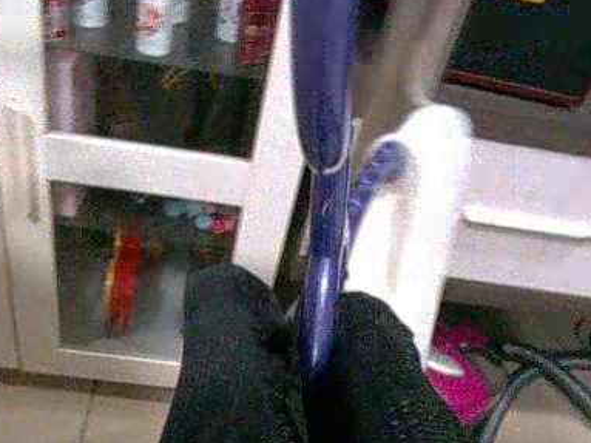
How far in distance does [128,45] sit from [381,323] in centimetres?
65.7

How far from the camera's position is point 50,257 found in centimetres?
76.5

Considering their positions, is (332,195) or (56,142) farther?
(56,142)

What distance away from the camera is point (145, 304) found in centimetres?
88.2

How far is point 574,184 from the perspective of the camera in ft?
2.501

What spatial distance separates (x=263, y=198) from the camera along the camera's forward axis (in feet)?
2.417

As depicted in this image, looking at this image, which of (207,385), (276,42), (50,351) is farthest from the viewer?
(50,351)

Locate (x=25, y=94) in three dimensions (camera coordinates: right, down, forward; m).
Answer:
(-0.286, -0.134, 0.643)

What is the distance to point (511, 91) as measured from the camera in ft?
2.375

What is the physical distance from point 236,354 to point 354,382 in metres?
0.014

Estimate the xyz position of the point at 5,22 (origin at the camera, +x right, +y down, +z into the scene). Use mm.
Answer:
(-291, -199, 610)

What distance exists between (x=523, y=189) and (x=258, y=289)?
2.403ft

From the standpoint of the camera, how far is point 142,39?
67.5cm

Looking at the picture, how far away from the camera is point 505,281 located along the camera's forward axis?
0.856m

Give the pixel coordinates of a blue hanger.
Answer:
[323,76]

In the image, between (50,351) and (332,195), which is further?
(50,351)

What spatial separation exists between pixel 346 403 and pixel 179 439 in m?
0.019

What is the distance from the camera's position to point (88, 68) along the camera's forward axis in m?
0.673
